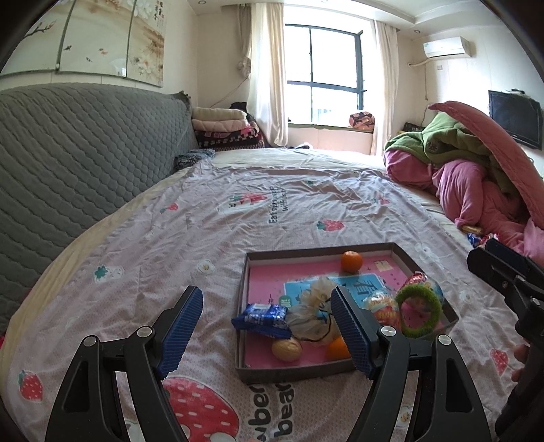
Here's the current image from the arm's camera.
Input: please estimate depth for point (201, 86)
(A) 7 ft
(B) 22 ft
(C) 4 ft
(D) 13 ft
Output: (A)
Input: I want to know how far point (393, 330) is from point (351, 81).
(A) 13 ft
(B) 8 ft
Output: (A)
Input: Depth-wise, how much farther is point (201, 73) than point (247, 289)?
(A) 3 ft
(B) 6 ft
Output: (B)
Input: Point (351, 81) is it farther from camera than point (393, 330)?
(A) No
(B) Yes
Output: (B)
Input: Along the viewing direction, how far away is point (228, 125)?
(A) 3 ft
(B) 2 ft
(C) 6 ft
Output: (C)
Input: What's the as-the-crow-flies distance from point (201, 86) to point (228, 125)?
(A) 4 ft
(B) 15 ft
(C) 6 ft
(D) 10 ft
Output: (A)
